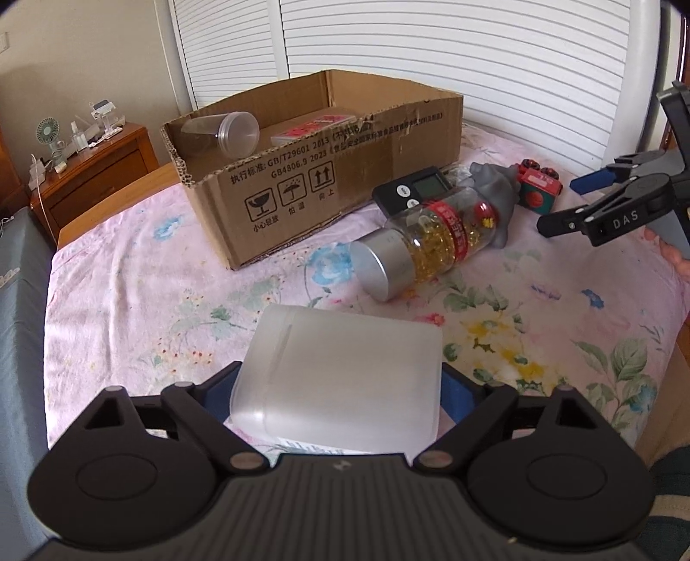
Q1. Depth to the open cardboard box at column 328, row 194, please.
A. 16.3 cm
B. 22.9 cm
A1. B

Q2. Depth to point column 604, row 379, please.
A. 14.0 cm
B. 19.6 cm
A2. A

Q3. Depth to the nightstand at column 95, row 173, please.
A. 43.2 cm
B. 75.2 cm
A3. B

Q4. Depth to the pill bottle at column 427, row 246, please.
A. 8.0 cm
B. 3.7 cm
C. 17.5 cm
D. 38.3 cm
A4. C

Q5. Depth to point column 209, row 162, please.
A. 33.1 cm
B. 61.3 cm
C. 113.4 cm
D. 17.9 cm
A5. A

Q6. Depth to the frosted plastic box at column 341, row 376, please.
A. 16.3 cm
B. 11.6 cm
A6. B

